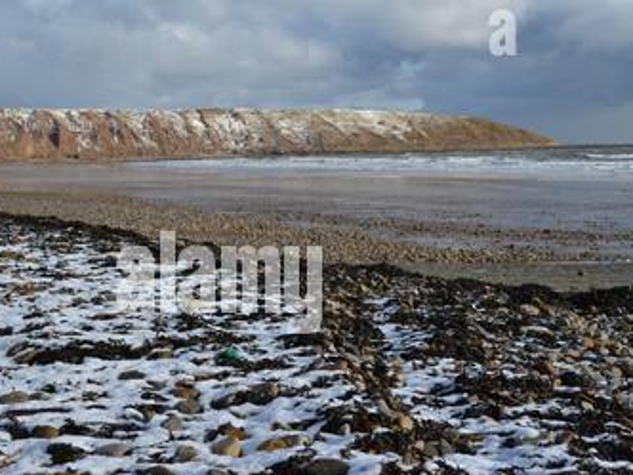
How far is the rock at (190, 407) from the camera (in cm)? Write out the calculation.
Edges: (174, 406), (203, 406)
Real span ≈ 21.1 cm
Span in pixels = 203 − 174 = 29 px
Focal length ≈ 800 px
Depth = focal length × real span ÷ span in pixels = 800 × 21.1 ÷ 29 = 582.1 cm
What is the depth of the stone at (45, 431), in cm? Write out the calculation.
Edges: (32, 431), (60, 432)
Real span ≈ 19.4 cm
Span in pixels = √((60 − 32)² + (432 − 431)²) = 28 px
Depth = focal length × real span ÷ span in pixels = 800 × 19.4 ÷ 28 = 554.3 cm
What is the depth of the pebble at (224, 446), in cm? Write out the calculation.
Edges: (210, 446), (241, 446)
Real span ≈ 20.2 cm
Span in pixels = 241 − 210 = 31 px
Depth = focal length × real span ÷ span in pixels = 800 × 20.2 ÷ 31 = 521.3 cm
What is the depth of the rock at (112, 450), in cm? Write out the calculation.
Edges: (95, 449), (130, 449)
Real span ≈ 22.8 cm
Span in pixels = 130 − 95 = 35 px
Depth = focal length × real span ÷ span in pixels = 800 × 22.8 ÷ 35 = 521.1 cm
